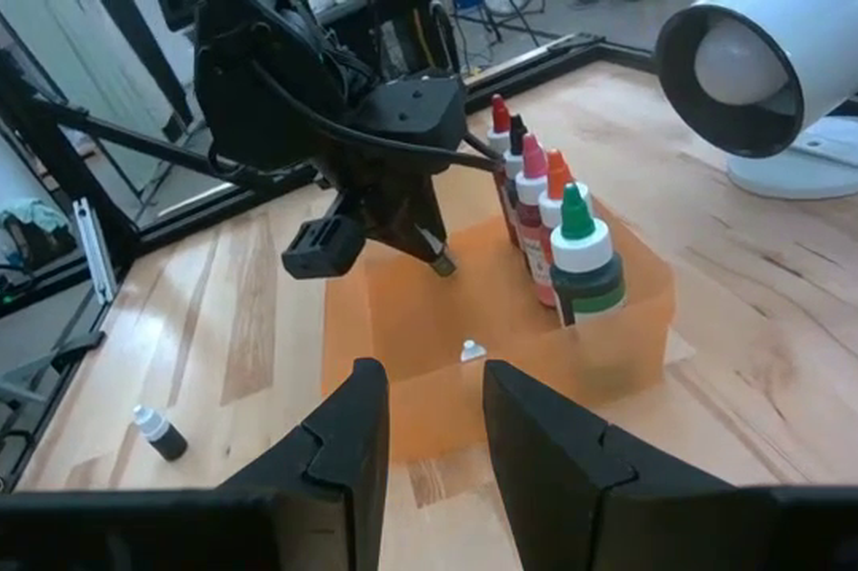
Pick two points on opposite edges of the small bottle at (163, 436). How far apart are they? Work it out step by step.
Actual span ~ 4.8 cm
Endpoints: (136, 406), (181, 455)
Span in pixels = sqrt((181 - 136)**2 + (455 - 406)**2) = 67 px
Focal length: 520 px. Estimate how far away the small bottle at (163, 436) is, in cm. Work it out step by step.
Depth = focal length * actual span / span in pixels = 520 * 4.8 / 67 = 37.3 cm
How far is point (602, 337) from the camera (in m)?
0.248
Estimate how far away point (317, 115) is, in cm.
24.8
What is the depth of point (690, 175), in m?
0.420
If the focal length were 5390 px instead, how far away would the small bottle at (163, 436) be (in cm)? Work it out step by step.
Depth = focal length * actual span / span in pixels = 5390 * 4.8 / 67 = 386.1 cm
